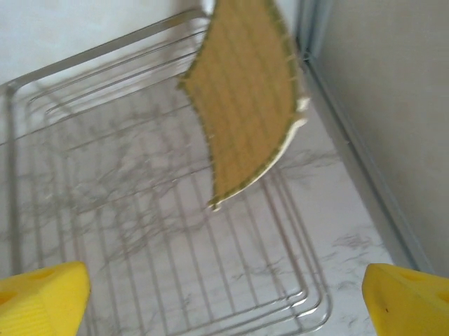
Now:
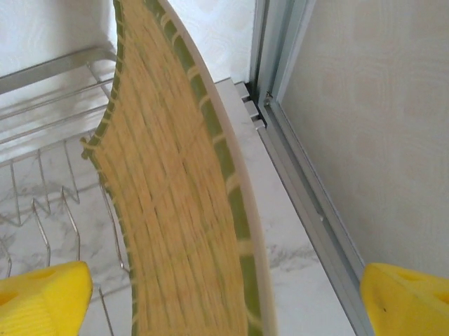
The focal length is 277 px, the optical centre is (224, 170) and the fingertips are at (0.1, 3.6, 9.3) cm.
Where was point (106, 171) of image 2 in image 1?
[194, 95]
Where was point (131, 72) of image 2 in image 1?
[222, 17]
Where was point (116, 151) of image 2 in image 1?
[204, 78]
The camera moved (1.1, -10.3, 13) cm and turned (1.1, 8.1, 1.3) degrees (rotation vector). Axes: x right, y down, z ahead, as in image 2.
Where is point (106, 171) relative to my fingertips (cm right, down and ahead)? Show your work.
Same point in image 1: (194, 95)
Lens distortion: small
Without the rotation = (194, 95) rotated by (-1.1, -8.1, -1.3) degrees = (152, 100)
Shift in y = 100 − 171 = -71 px
Pixels from centre = 100 − 170 = -70 px
Depth = (focal length × move down − pixels from centre × move ahead) ÷ shift = (277 × (-10.3) − (-70) × 13) ÷ (-71) = (-2853.1 − (-910)) ÷ (-71) = -1943.1 ÷ (-71) = 27.4 cm
Right of the camera = (x − centre x) × depth ÷ focal length = (106 − 224) × 27.4 ÷ 277 = -11.7 cm
Down from the camera = (y − centre y) × depth ÷ focal length = (171 − 170) × 27.4 ÷ 277 = 0.1 cm
From the fingertips = (right, down, depth) − fingertips = (-11.7, 0.1, 27.4) − (0.1, 3.6, 9.3) = (-11.8, -3.5, 18.1) cm
Between the fingers? no
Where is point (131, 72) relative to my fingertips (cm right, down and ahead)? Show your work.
Same point in image 1: (222, 17)
Lens distortion: small
Without the rotation = (222, 17) rotated by (-1.1, -8.1, -1.3) degrees = (179, 23)
Shift in y = 23 − 72 = -49 px
Pixels from centre = 23 − 170 = -147 px
Depth = (focal length × move down − pixels from centre × move ahead) ÷ shift = (277 × (-10.3) − (-147) × 13) ÷ (-49) = (-2853.1 − (-1911)) ÷ (-49) = -942.1 ÷ (-49) = 19.2 cm
Right of the camera = (x − centre x) × depth ÷ focal length = (131 − 224) × 19.2 ÷ 277 = -6.4 cm
Down from the camera = (y − centre y) × depth ÷ focal length = (72 − 170) × 19.2 ÷ 277 = -6.8 cm
From the fingertips = (right, down, depth) − fingertips = (-6.4, -6.8, 19.2) − (0.1, 3.6, 9.3) = (-6.5, -10.4, 9.9) cm
Between the fingers? no
